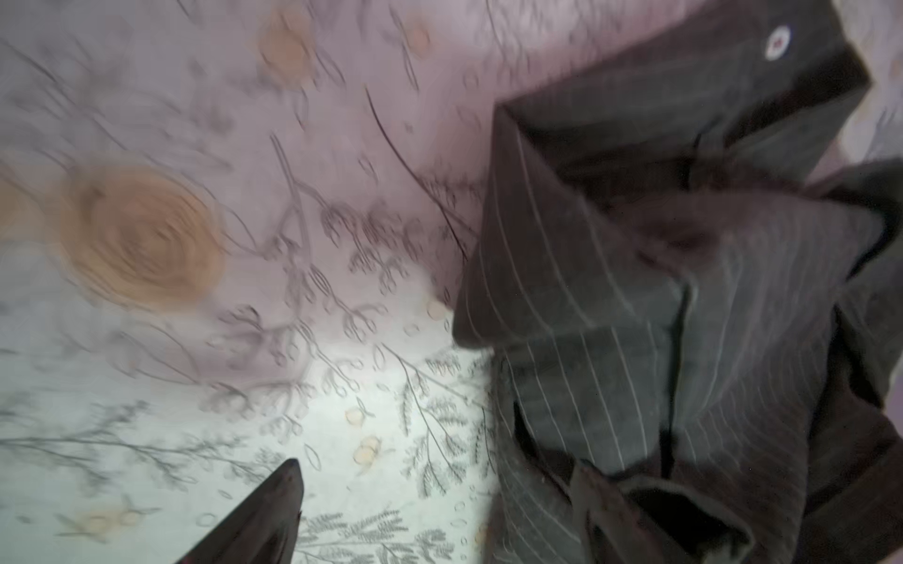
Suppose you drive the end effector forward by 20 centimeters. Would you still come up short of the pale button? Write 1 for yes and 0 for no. 0
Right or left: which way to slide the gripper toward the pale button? right
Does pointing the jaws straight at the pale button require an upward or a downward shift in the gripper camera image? up
